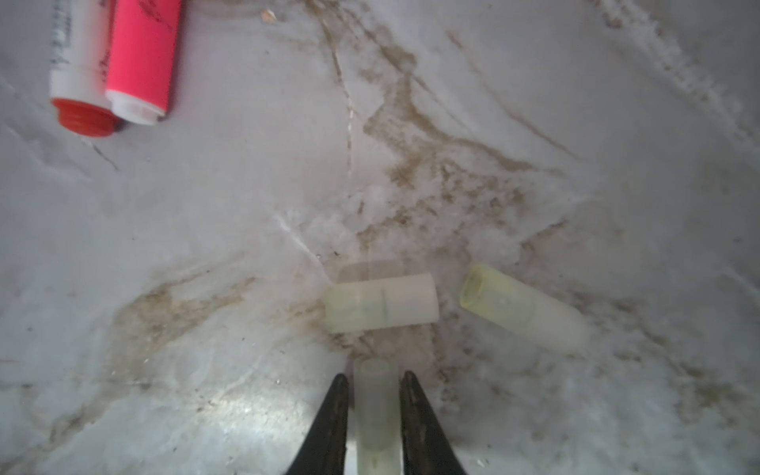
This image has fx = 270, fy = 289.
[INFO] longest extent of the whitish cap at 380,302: 1.6 in
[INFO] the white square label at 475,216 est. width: not in the image
